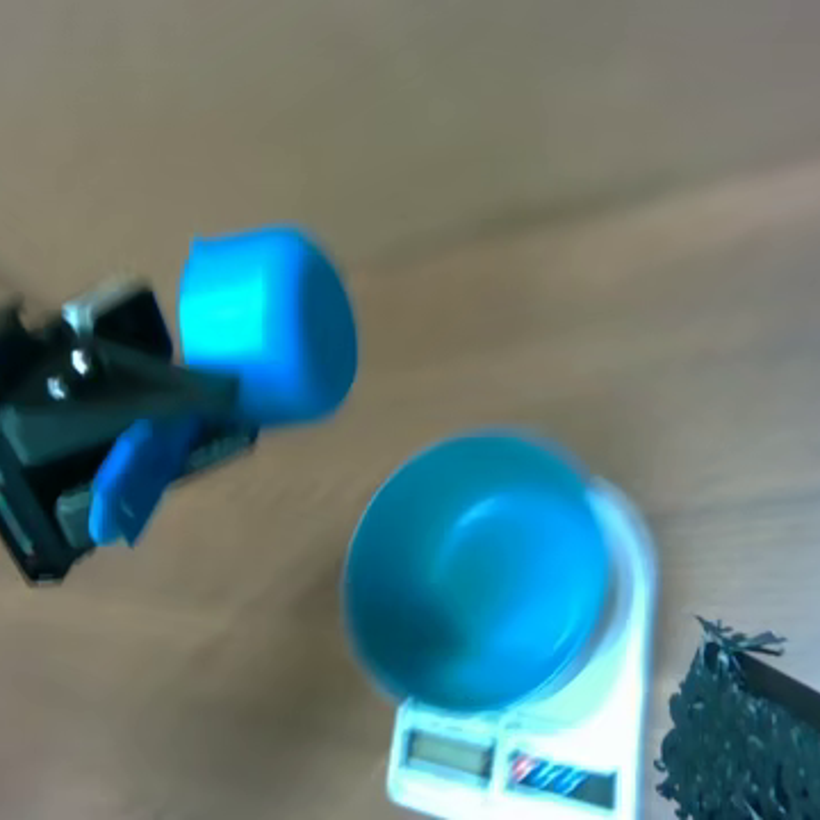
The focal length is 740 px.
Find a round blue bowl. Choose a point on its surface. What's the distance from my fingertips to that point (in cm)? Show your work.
Where the fingertips would meet: at (327, 678), depth ≈ 9.5 cm
Round blue bowl: at (479, 554), depth ≈ 49.3 cm
Forward = object depth - fingertip depth = 49.3 - 9.5 = 39.8 cm
Right of the fingertips ≈ 10.1 cm
Down from the fingertips ≈ 6.4 cm
Straight-line distance = √(forward² + right² + down²) = √(39.8² + 10.1² + 6.4²) = 41.6 cm
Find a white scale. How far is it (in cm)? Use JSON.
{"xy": [534, 761], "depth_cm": 43.0}
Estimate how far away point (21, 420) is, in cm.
25.4
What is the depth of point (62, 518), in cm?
27.1
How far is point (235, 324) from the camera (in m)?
0.280
